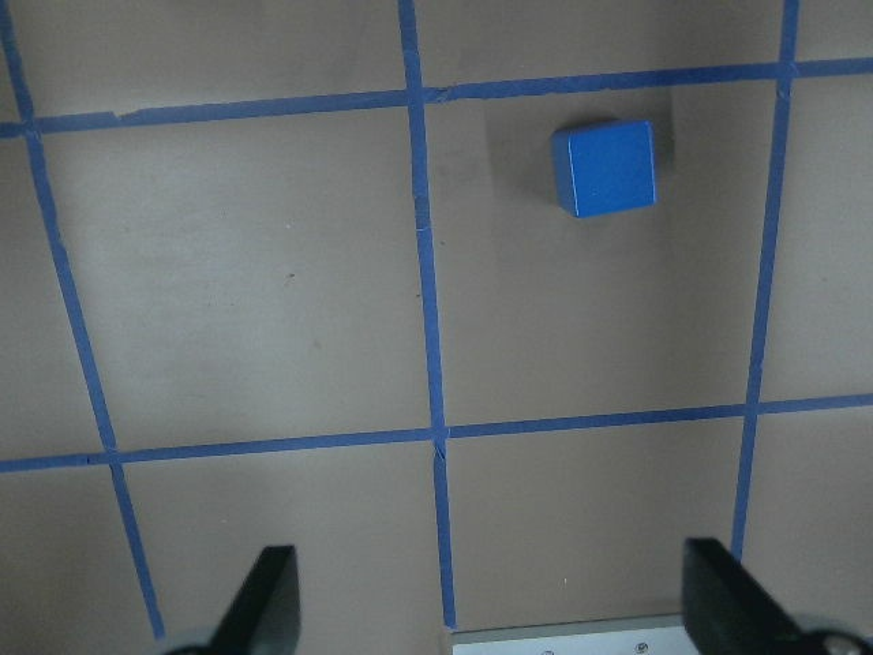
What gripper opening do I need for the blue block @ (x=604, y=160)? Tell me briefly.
To grasp the blue block @ (x=604, y=160), the gripper must open about 2.3in.

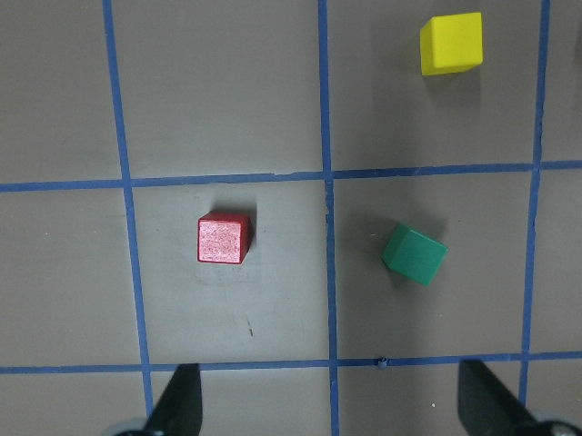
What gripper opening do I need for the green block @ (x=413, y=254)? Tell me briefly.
To grasp the green block @ (x=413, y=254), the gripper must open about 2.4in.

